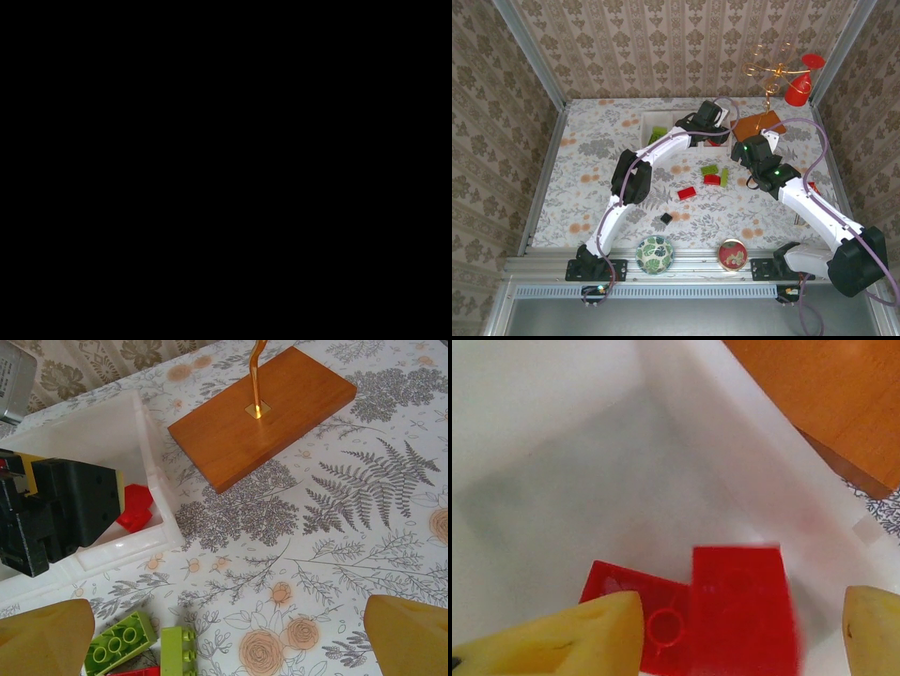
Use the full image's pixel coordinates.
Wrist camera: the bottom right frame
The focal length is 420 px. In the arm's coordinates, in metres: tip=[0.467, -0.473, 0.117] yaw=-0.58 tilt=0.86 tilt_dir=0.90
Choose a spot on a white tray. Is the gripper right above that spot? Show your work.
White tray: pixel (711, 403)
Where the gripper would land: (721, 621)
Gap right in the picture ≈ -0.007 m
Gap up in the picture ≈ 0.067 m
Picture right, in the arm's axes = (cos(yaw), sin(yaw)) = (cos(-0.58), sin(-0.58)) = (0.836, -0.548)
Picture up, in the arm's axes = (-sin(yaw), cos(yaw)) = (0.548, 0.836)
Move = gap right * picture right + gap up * picture up = -0.007 * (0.836, -0.548) + 0.067 * (0.548, 0.836) = (0.031, 0.060) m
Goal = tip + move = (0.467, -0.473) + (0.031, 0.060) = (0.498, -0.413) m
Length of the move = sqrt(0.031^2 + 0.060^2) = 0.068 m
Lined up (within 0.02 m)? 0.068 >= 0.02, so no
